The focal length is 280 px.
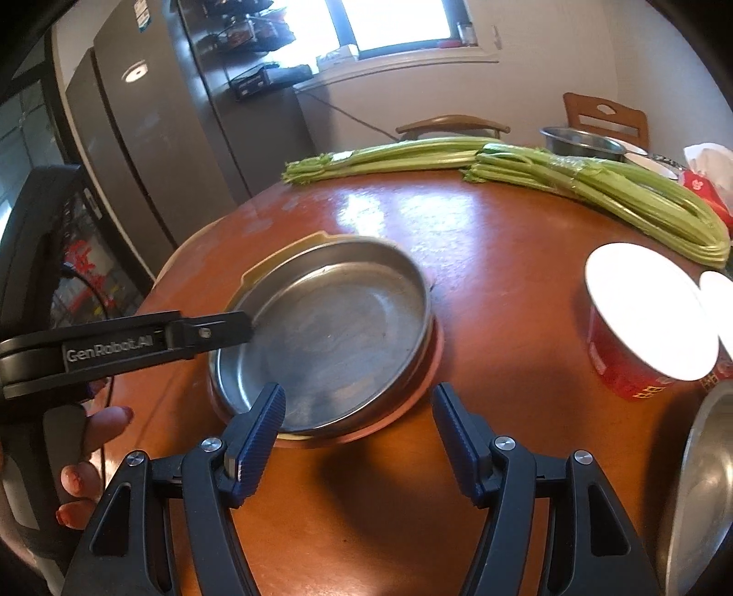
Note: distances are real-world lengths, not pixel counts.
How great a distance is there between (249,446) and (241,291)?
0.486ft

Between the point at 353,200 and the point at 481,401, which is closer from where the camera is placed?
the point at 481,401

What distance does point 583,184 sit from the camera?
235mm

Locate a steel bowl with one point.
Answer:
[701, 495]

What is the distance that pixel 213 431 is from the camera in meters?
0.17

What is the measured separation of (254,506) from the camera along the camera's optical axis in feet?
0.42

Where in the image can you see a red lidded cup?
(642,330)

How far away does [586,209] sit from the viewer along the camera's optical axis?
0.823ft

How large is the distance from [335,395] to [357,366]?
20mm

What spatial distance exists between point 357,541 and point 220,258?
15.00 inches

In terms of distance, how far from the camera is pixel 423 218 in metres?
0.30

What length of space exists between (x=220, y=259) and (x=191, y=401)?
234 mm

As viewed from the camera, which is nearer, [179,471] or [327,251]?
[179,471]

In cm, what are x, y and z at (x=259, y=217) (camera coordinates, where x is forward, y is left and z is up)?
(44.0, 17.4, 16.4)

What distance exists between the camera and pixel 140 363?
0.243 ft

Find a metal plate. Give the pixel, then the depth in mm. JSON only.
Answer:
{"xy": [339, 330], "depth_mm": 174}

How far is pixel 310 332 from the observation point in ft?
0.59

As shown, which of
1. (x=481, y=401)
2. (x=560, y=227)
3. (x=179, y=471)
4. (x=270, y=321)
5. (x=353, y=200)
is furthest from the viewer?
(x=353, y=200)

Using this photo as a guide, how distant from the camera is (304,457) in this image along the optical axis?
5.78 inches

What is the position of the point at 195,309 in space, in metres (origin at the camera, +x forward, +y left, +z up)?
(0.289, 0.192, 0.004)
